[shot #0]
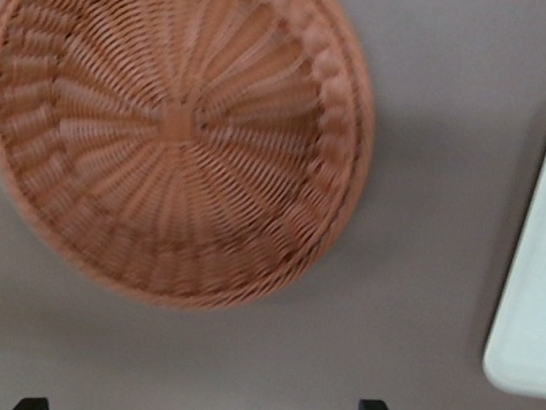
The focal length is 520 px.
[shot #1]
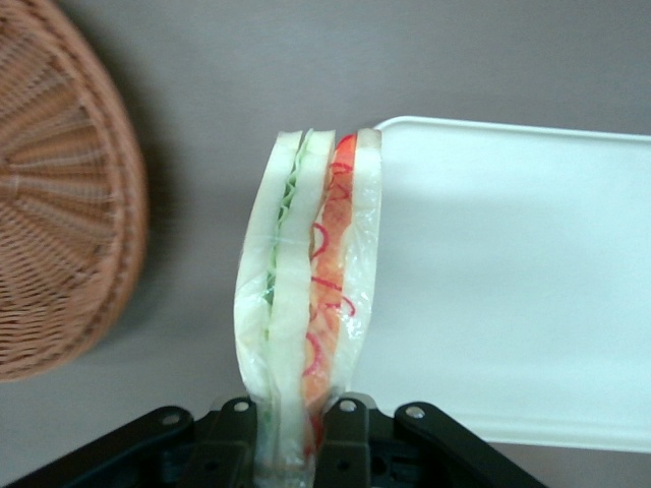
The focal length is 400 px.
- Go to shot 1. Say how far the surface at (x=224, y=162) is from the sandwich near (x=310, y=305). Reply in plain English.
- distance from the surface at (x=224, y=162) to the sandwich near (x=310, y=305) is roughly 19.3 centimetres
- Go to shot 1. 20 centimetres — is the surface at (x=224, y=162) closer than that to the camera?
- no
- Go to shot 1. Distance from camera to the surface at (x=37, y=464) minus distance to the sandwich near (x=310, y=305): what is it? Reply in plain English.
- Taking the sandwich near (x=310, y=305) as the reference, the surface at (x=37, y=464) is farther away by 25.1 centimetres.
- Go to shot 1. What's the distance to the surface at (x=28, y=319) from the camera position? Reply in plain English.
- The surface at (x=28, y=319) lies at roughly 30.7 centimetres from the camera.
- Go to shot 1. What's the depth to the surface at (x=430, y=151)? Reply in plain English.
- The camera's distance to the surface at (x=430, y=151) comes out to 28.1 centimetres.
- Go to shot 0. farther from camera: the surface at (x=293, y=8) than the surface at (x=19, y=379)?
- no
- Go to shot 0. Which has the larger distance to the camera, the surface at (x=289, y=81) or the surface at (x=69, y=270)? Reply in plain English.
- Between the surface at (x=289, y=81) and the surface at (x=69, y=270), the one lying at greater depth is the surface at (x=69, y=270).
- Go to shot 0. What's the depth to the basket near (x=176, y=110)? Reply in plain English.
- The camera is separated from the basket near (x=176, y=110) by 41.6 centimetres.
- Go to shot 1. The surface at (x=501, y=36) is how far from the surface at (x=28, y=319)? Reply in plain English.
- The surface at (x=28, y=319) and the surface at (x=501, y=36) sit about 40.4 centimetres from each other.
